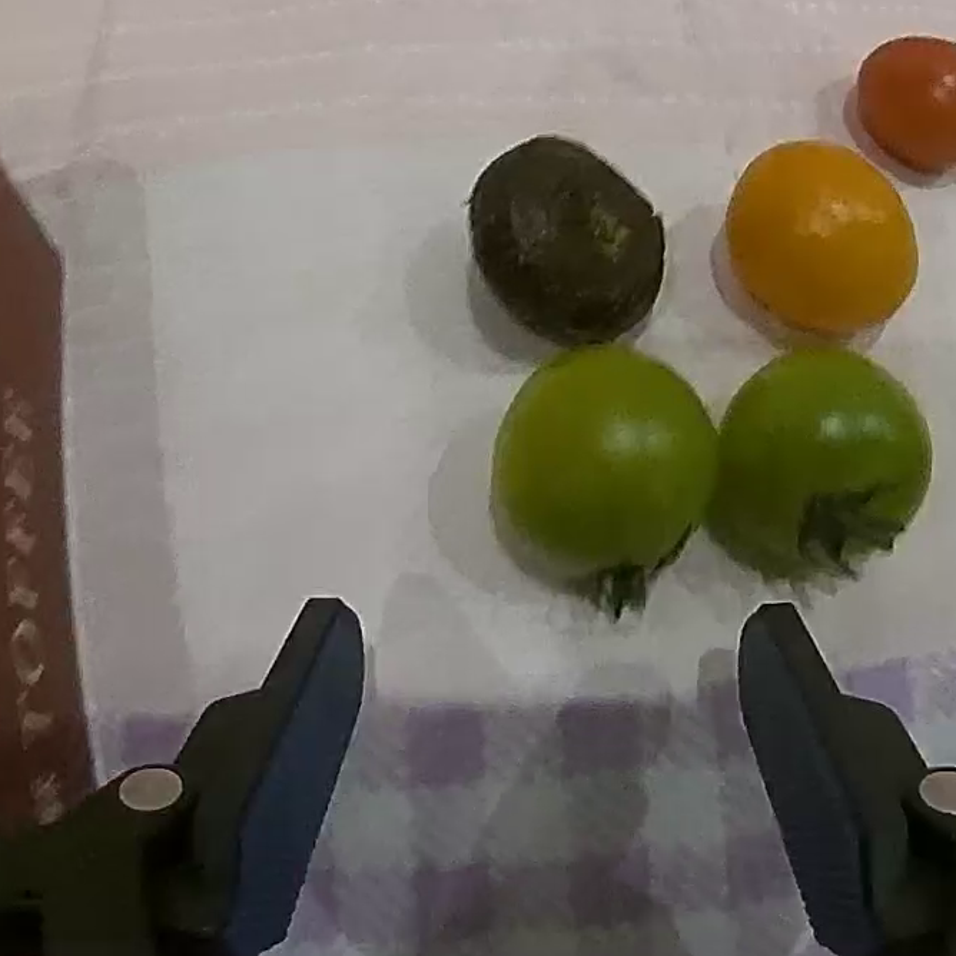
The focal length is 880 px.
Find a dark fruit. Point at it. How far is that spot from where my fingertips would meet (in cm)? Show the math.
Where the fingertips would meet: at (543, 612), depth: about 13.1 cm
Dark fruit: at (568, 236), depth: about 14.9 cm
Ahead = object depth - fingertip depth = 14.9 - 13.1 = 1.8 cm
Right of the fingertips: about 0.4 cm
Down from the fingertips: about -6.0 cm
Distance = sqrt(ahead^2 + right^2 + down^2) = sqrt(1.8^2 + 0.4^2 + (-6.0)^2) = 6.3 cm
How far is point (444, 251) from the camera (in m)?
0.176
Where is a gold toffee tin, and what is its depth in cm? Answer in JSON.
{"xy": [0, 422], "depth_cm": 12.7}
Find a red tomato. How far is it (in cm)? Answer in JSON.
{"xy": [926, 100], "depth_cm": 17.6}
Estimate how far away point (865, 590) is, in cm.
15.0
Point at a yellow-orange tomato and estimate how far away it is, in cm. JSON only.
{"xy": [819, 236], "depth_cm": 15.1}
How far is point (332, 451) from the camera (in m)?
0.156
